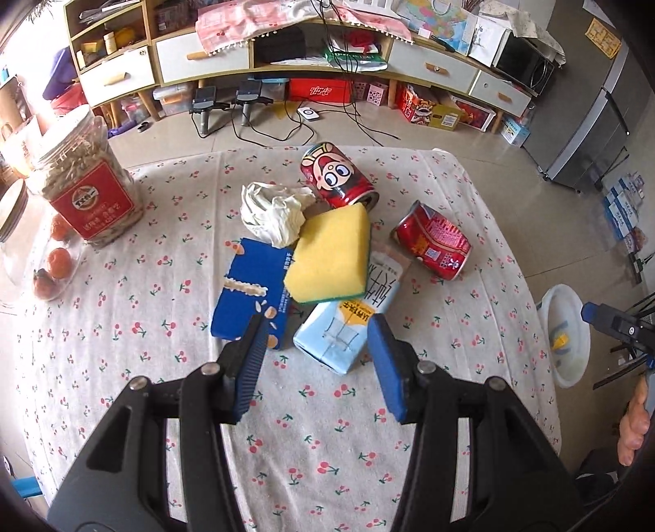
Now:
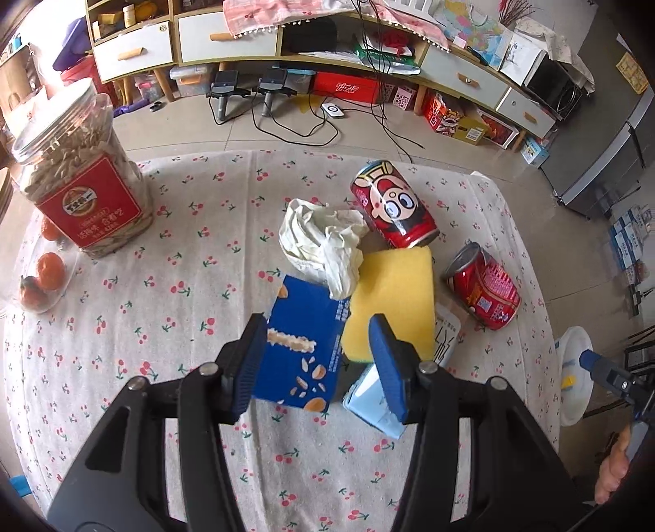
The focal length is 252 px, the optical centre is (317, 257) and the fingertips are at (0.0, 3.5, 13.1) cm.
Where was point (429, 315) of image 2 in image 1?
[362, 257]
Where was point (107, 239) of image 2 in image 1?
[107, 230]
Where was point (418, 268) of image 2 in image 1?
[351, 221]
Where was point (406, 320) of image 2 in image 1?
[341, 263]
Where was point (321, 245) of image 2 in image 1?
[267, 209]
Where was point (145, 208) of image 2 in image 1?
[137, 204]
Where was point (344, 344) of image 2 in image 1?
[290, 287]
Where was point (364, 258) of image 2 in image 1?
[306, 219]
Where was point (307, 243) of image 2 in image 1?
[258, 211]
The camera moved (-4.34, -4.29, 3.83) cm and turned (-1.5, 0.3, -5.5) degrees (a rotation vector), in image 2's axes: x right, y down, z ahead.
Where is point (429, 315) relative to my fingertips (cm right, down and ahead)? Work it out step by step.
Same point in image 1: (362, 257)
Lens distortion: too large to triangulate
Depth by eye: about 14.6 cm
Right of the camera: about 7.2 cm
Down from the camera: about 3.7 cm
Offset = (right, down, depth) - fingertips = (7.2, 3.7, 14.6) - (0.0, 3.5, 13.1) = (7.2, 0.2, 1.5) cm
Would the fingertips close on that exact spot? no
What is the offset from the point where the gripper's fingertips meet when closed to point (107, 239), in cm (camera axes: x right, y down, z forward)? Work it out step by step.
Same point in image 1: (107, 230)
Lens distortion: too large to triangulate
Depth by eye: about 17.3 cm
Right of the camera: about -19.4 cm
Down from the camera: about -1.7 cm
Offset = (right, down, depth) - fingertips = (-19.4, -1.7, 17.3) - (0.0, 3.5, 13.1) = (-19.4, -5.2, 4.2) cm
Would the fingertips close on that exact spot? no
